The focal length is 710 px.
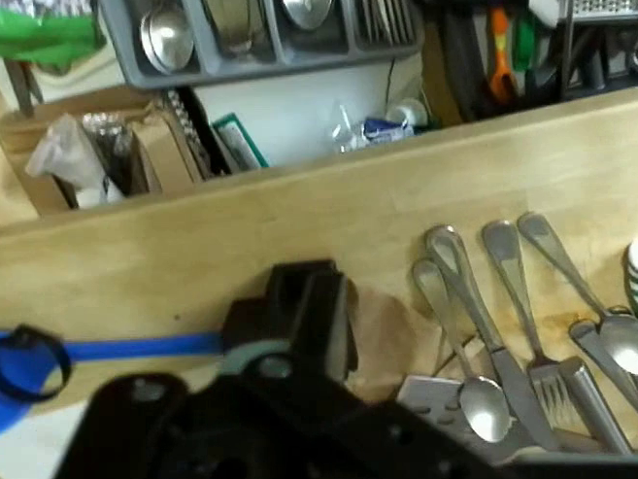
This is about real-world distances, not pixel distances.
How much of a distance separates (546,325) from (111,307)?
33.3cm

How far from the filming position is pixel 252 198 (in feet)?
1.64

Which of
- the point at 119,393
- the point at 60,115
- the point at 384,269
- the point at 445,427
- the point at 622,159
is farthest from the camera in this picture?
the point at 60,115

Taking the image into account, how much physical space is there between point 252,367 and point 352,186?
1.228ft

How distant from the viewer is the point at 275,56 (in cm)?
60.3

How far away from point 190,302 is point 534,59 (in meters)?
0.34

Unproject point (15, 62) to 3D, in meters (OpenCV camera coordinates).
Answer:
(-0.267, -0.157, 0.664)

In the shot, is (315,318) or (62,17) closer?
(315,318)

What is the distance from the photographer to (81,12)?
58.3 centimetres

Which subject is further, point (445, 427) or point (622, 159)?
point (445, 427)

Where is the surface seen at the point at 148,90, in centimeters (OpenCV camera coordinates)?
(-14.8, -13.1, 64.4)

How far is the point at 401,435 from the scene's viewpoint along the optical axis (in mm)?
91

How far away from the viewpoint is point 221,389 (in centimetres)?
12.0

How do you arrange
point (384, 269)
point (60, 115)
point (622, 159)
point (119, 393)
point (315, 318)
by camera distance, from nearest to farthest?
point (119, 393), point (315, 318), point (622, 159), point (384, 269), point (60, 115)

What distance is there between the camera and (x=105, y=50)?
631mm

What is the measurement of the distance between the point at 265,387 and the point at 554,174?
15.58 inches

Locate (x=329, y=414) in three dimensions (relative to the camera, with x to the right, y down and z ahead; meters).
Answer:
(0.002, 0.024, 0.099)

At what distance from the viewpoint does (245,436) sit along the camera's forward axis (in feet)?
0.38

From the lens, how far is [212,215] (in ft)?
1.67

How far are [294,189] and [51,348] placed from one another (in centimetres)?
23.2

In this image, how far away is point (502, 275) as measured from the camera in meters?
0.51

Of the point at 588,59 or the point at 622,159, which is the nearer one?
the point at 622,159

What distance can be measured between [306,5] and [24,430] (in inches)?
16.91
